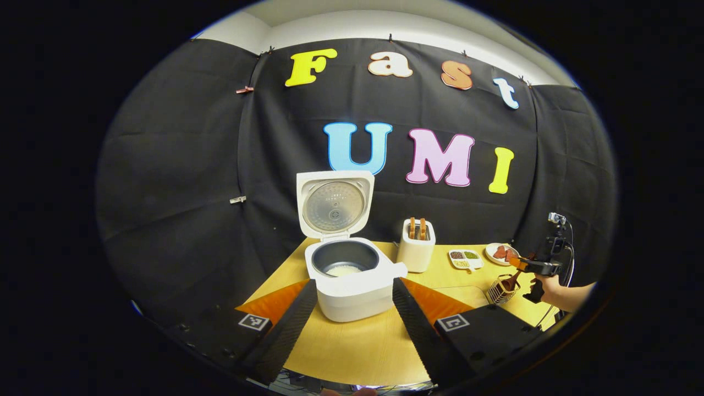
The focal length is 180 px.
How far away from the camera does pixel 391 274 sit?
37.8cm

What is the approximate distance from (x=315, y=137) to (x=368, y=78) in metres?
0.458

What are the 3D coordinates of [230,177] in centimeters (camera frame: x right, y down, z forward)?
(-65.8, -14.3, 77.7)

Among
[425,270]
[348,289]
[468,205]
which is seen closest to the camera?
[348,289]

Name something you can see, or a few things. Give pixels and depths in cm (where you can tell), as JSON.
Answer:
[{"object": "white rice cooker", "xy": [352, 278], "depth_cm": 37.2}, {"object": "wire chopstick holder", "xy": [500, 291]}]

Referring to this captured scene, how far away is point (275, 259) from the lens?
1.021 meters

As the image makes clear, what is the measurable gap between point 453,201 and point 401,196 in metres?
0.292

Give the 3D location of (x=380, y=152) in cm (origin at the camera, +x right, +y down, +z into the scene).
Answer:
(13.4, -26.7, 80.5)

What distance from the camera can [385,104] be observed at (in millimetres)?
731

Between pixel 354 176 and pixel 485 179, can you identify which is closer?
pixel 354 176

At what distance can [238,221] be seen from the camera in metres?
0.848

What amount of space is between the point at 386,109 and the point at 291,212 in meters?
0.802

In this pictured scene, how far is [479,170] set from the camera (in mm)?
747

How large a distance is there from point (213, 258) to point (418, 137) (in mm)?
1227

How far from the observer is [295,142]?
32.85 inches

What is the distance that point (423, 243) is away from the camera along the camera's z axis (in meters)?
0.571

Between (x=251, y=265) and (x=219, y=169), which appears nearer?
(x=219, y=169)

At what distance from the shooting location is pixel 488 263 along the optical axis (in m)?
0.595
